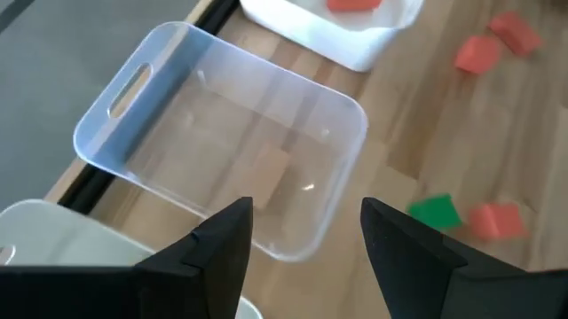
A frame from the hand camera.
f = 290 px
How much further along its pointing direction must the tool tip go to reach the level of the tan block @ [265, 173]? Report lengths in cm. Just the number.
16.1

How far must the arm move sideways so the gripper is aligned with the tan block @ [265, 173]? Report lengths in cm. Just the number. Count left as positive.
3.0

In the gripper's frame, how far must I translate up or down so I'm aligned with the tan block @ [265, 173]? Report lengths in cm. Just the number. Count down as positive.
4.9

